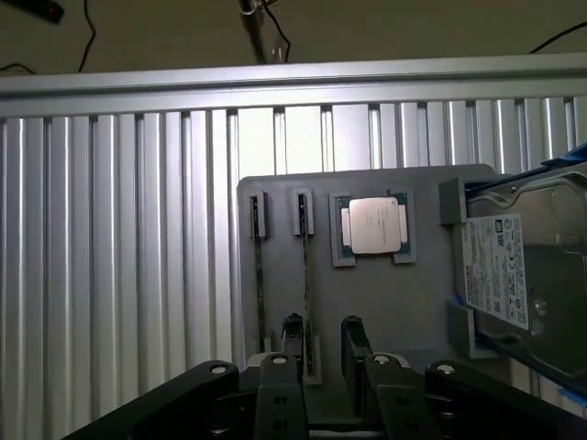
> Between point 547,80 and point 394,387, what's the distance in cm? Just the number.
32.2
> Depth reading at point 443,231 in cm? Just the number.
28.5
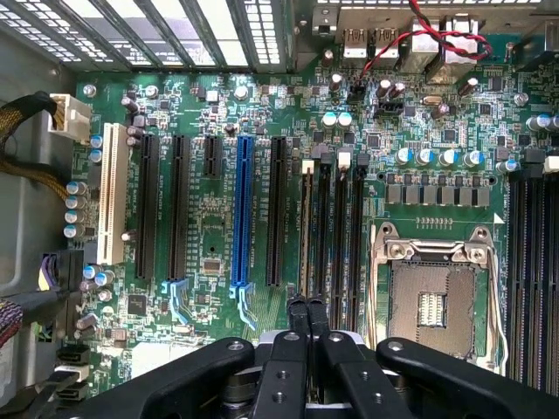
> Between point 551,147 and point 473,163, what's the distance in cm? Just the number.
5.1
> Depth reading at point 473,163 in cm? Just the number.
19.9
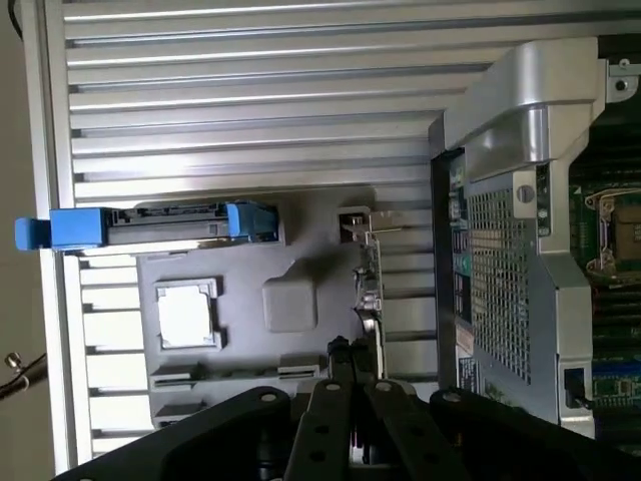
> Between point 318,77 and point 114,120, what's the distance in cm? Just the number.
19.0
> Depth reading at point 114,120 in cm? Just the number.
35.7
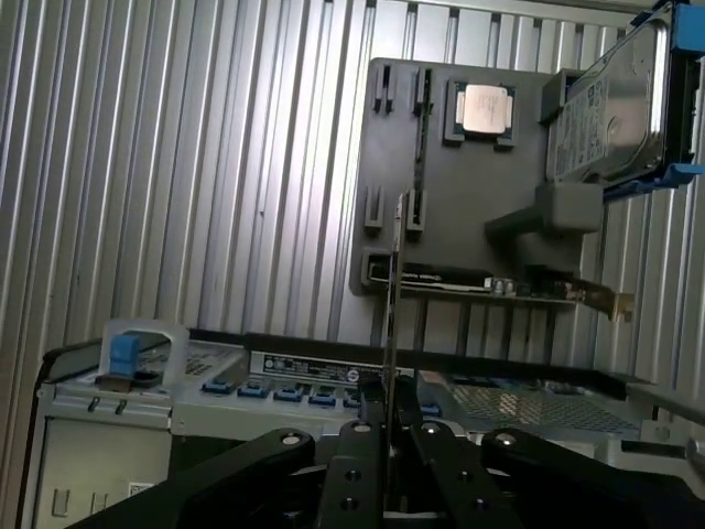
> Between point 680,63 and point 380,157, what's the distance in cm? Just the number.
21.8
> Depth reading at point 680,63 in cm? Just the number.
24.6
